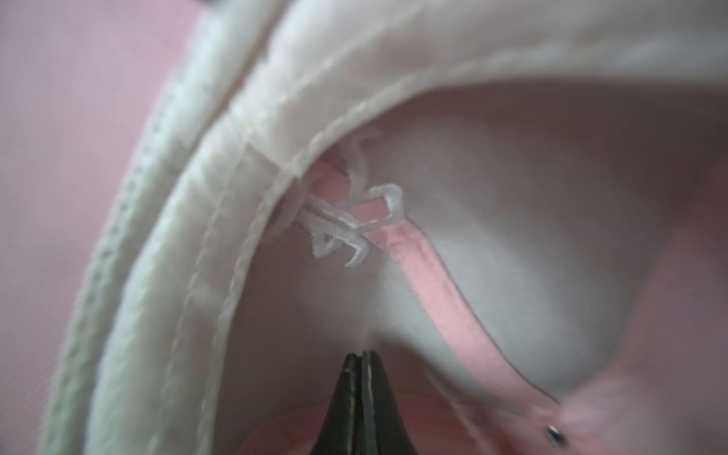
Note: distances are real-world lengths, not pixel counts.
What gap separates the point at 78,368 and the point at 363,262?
0.08 metres

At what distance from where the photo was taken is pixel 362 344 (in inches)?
4.47

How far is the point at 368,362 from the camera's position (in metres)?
0.09

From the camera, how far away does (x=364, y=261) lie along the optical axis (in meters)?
0.10

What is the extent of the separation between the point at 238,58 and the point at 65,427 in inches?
2.90

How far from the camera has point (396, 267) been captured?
0.11m

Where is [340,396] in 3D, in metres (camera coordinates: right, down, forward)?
(-0.005, 0.045, 0.072)

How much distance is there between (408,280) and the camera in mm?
109

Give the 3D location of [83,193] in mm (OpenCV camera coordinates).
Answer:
(-52, -5, 48)

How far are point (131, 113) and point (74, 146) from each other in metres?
0.01

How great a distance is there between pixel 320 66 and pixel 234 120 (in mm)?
18

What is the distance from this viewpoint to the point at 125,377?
4.8cm

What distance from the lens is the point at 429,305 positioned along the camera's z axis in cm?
11.1

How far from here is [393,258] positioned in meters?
0.10

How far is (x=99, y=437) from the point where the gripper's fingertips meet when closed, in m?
0.07

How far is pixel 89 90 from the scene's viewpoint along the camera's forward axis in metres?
0.04

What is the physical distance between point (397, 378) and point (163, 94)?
12.7cm

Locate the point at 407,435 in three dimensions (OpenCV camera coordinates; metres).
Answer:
(0.012, 0.049, 0.063)

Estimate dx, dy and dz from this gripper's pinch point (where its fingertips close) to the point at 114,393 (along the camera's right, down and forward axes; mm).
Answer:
(-47, -21, -47)
